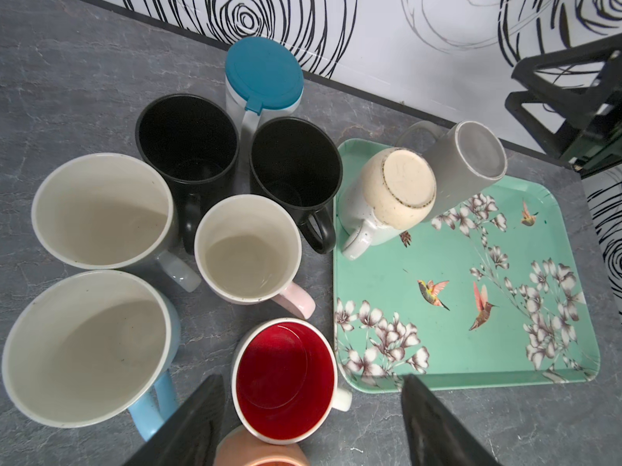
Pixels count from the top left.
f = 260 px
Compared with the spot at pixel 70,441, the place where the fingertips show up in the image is higher.
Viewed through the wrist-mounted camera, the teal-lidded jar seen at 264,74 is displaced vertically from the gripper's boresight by 108 millimetres up.
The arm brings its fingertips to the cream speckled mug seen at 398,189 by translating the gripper 92 millimetres right, 7 millimetres up and 201 millimetres forward.
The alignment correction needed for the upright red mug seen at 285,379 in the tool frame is 26 millimetres left and 157 millimetres down.
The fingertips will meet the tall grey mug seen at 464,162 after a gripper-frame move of 168 millimetres right, 29 millimetres up and 224 millimetres forward.
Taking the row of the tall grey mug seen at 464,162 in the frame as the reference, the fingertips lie below it.
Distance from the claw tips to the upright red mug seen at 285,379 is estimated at 198 millimetres.
